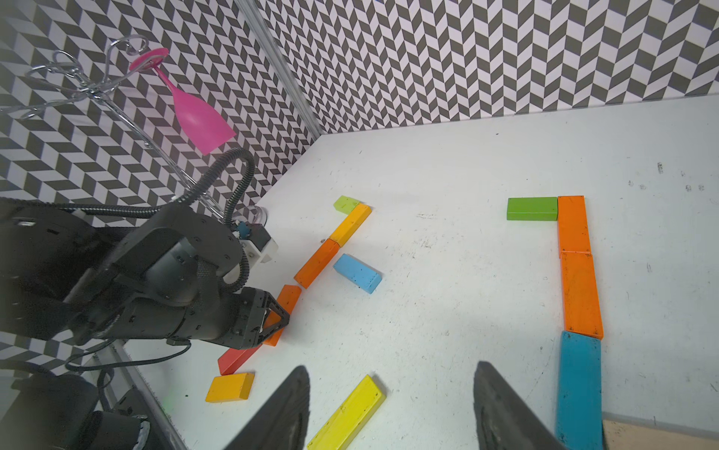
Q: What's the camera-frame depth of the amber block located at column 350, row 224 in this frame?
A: It's roughly 45.7 cm from the lens.
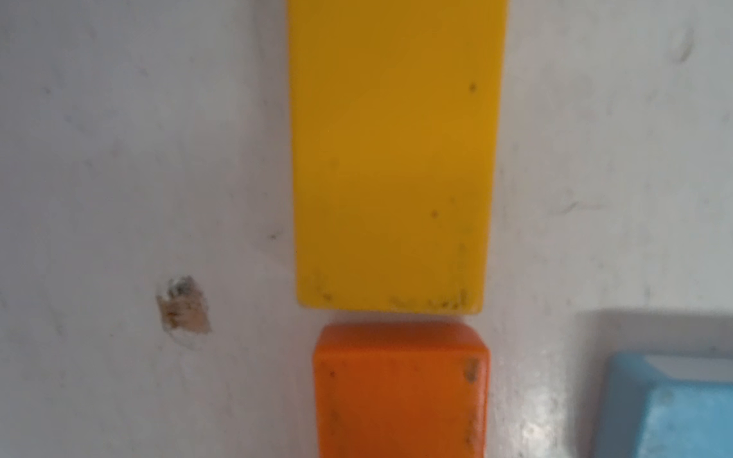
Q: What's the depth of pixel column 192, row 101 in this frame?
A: It's roughly 7.7 cm from the lens.
